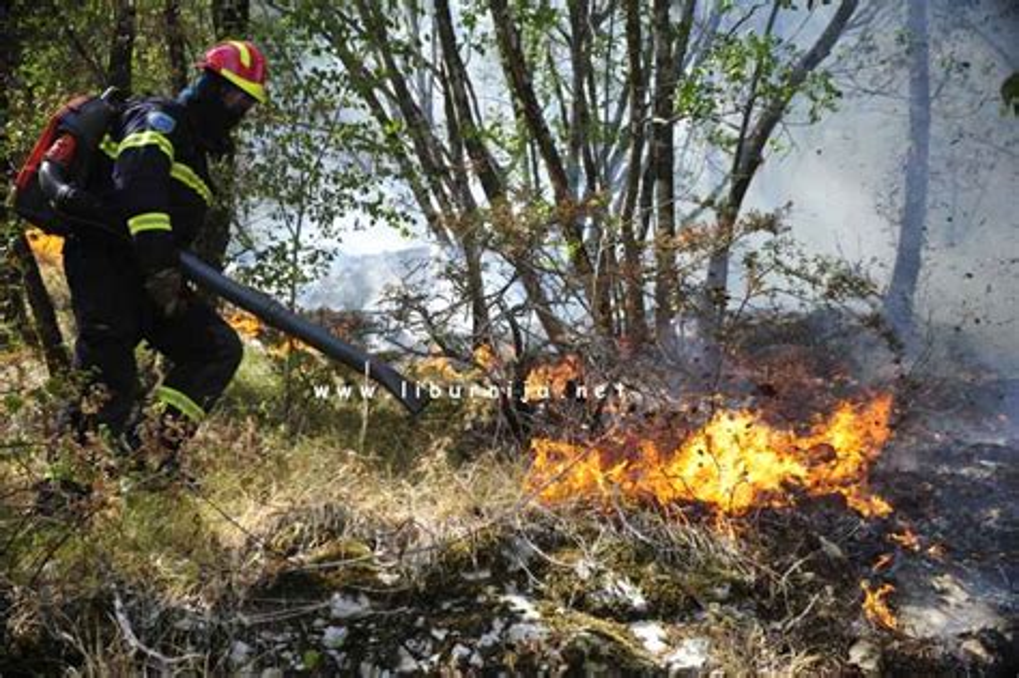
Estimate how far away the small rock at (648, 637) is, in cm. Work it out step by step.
Edges: (639, 621), (664, 651)
Real span ≈ 15.7 cm
Span in the image = √((664 - 639)² + (651 - 621)²) = 39 px
Focal length ≈ 1030 px
Distance = focal length · real span / span in the image = 1030 · 15.7 / 39 = 414.6 cm
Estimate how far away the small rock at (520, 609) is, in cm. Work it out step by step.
Edges: (506, 593), (540, 621)
Real span ≈ 17.4 cm
Span in the image = √((540 - 506)² + (621 - 593)²) = 44 px
Distance = focal length · real span / span in the image = 1030 · 17.4 / 44 = 407.3 cm
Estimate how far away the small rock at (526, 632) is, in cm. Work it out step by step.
Edges: (508, 633), (547, 630)
Real span ≈ 15.2 cm
Span in the image = √((547 - 508)² + (633 - 630)²) = 39 px
Distance = focal length · real span / span in the image = 1030 · 15.2 / 39 = 401.4 cm
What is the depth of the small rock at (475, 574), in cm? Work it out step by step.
Edges: (460, 577), (491, 571)
Real span ≈ 13.1 cm
Span in the image = √((491 - 460)² + (577 - 571)²) = 32 px
Distance = focal length · real span / span in the image = 1030 · 13.1 / 32 = 421.7 cm
